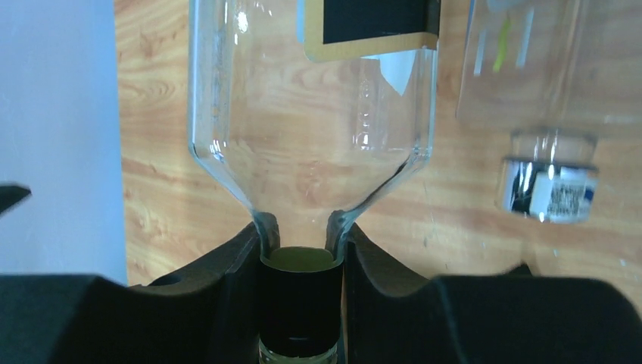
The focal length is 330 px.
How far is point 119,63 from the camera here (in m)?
0.52

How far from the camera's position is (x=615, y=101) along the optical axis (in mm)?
171

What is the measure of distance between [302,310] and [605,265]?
18.4 cm

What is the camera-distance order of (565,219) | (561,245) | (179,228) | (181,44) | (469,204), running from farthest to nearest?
(179,228), (181,44), (469,204), (561,245), (565,219)

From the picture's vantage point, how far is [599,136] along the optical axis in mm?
176

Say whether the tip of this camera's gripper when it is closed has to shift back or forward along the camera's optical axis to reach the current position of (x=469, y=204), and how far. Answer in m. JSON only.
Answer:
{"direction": "forward", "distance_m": 0.070}

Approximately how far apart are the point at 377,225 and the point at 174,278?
205mm

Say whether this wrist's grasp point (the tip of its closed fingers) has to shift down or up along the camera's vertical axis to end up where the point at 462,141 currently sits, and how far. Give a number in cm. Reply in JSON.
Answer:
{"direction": "up", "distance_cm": 4.6}

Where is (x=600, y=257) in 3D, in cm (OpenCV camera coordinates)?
(15.8, 4.3, 18.0)

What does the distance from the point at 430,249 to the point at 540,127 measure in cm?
10.7

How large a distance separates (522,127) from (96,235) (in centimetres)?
64.9

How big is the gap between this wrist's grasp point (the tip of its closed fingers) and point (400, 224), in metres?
0.12

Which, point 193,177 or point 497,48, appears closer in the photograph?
point 497,48

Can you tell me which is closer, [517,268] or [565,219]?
[565,219]

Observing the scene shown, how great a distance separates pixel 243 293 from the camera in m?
0.09

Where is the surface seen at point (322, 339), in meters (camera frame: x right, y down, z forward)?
(0.001, 0.049, 0.099)

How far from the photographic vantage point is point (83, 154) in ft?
1.75

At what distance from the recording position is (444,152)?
0.23 meters

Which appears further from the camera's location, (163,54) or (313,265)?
(163,54)

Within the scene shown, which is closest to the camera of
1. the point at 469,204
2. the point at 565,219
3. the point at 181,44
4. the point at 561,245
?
the point at 565,219

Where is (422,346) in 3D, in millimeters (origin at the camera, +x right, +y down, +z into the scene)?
(14, 22, 44)

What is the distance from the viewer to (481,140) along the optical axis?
0.21m

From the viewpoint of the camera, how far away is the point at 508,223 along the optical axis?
8.12 inches

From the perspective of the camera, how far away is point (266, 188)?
0.10 m

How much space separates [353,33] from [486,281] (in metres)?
0.07

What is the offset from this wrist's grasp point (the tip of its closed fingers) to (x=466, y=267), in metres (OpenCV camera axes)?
(0.109, 0.041, 0.075)

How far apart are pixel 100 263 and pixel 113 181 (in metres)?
0.15
